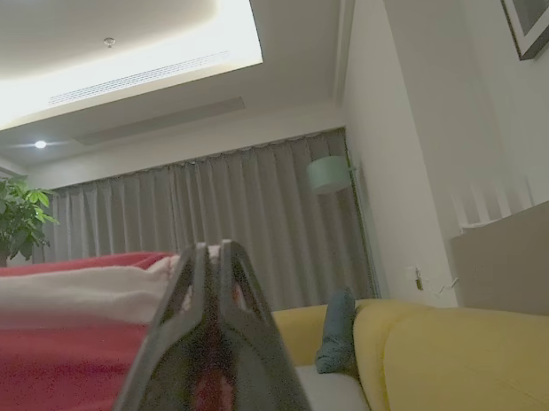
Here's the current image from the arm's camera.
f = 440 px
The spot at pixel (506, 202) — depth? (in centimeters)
roughly 162.6 centimeters
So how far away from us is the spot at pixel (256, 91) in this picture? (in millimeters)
roughly 3427 millimeters
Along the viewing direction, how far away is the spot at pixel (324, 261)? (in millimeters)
roughly 3597 millimeters
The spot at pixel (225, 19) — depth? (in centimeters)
roughly 268.0 centimeters
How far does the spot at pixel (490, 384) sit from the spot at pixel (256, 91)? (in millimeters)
roughly 3103 millimeters
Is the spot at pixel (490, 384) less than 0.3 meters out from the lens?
no
